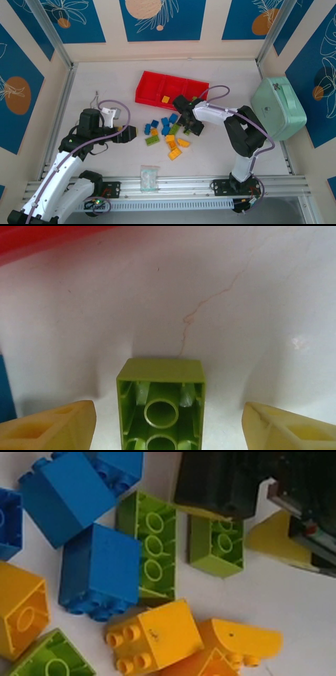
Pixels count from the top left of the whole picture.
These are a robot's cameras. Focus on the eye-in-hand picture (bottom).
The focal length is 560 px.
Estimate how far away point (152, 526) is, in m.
0.343
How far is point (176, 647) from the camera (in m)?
0.307
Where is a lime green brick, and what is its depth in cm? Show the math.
Location: (216, 544)
Edge pixels: (188, 546), (243, 546)
Span in the image = 243 - 188 = 55 px
Actual span ≈ 3.7 cm
Depth = focal length × actual span / span in the image = 560 × 3.7 / 55 = 37.7 cm
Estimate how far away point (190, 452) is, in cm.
33.1
